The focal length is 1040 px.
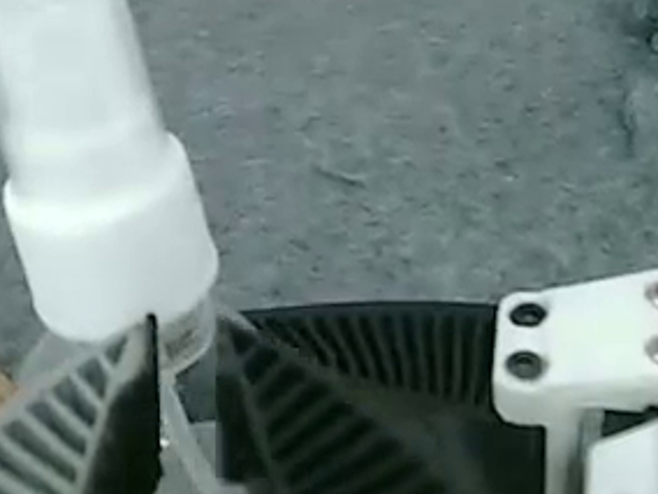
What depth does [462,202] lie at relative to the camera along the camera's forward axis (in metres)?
0.472

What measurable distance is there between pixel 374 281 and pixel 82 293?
30.1cm

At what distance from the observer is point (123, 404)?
0.109m

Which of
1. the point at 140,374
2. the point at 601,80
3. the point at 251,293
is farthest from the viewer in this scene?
the point at 601,80

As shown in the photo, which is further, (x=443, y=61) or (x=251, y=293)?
(x=443, y=61)

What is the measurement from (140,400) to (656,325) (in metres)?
0.072

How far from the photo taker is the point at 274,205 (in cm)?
45.9

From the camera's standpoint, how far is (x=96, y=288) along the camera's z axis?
0.128 meters

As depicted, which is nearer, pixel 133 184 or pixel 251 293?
pixel 133 184

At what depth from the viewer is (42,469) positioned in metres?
0.094

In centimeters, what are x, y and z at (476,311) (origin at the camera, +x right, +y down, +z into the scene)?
(2.2, 1.0, 16.2)

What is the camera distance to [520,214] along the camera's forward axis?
1.538 feet

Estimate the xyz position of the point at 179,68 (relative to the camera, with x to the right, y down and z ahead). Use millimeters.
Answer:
(-79, -94, 544)

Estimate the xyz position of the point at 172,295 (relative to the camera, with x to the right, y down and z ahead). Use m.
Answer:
(-0.020, 0.006, 0.132)

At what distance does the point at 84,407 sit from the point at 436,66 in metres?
0.482

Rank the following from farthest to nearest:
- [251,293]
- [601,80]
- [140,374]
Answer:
1. [601,80]
2. [251,293]
3. [140,374]

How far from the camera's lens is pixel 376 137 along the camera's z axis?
0.508 meters

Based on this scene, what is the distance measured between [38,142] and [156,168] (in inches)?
0.58

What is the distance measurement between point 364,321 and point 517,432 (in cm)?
3.3

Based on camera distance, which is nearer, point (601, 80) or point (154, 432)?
point (154, 432)

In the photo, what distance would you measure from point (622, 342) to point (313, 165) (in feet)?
1.136

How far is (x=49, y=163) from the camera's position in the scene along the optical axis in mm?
121

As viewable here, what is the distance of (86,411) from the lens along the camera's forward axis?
105mm
